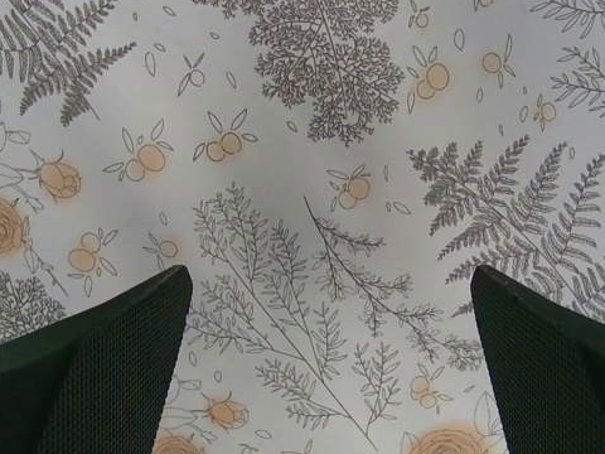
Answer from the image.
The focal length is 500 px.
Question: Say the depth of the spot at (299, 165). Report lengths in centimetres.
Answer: Approx. 22.4cm

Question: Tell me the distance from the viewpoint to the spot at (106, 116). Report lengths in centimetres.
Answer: Approx. 22.3cm

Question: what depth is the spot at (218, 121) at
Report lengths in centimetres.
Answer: Approx. 22.1cm

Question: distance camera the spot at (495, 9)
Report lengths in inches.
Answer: Approx. 8.0in

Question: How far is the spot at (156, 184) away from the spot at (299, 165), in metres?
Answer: Approx. 0.066m

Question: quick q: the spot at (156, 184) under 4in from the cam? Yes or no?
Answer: No

